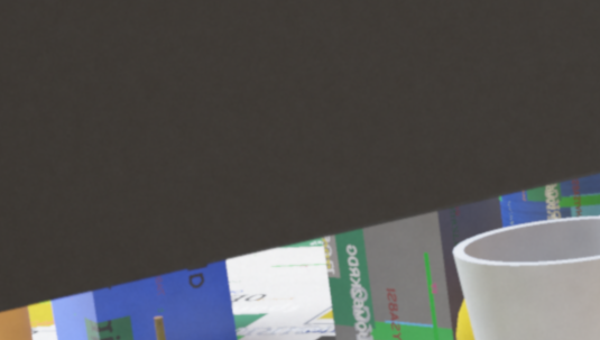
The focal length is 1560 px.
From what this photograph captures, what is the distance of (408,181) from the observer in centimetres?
35.6

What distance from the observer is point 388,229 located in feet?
2.134

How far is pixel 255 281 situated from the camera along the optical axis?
886mm

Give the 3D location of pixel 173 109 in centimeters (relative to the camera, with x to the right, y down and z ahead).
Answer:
(-2.7, -1.3, 32.7)

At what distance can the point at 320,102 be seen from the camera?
34.4cm

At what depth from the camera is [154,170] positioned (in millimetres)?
326

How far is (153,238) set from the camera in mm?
327

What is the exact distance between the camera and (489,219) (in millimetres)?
652

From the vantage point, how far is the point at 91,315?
700 millimetres

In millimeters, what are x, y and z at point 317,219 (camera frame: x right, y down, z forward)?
(4, 11, 345)

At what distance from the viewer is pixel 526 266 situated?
440mm
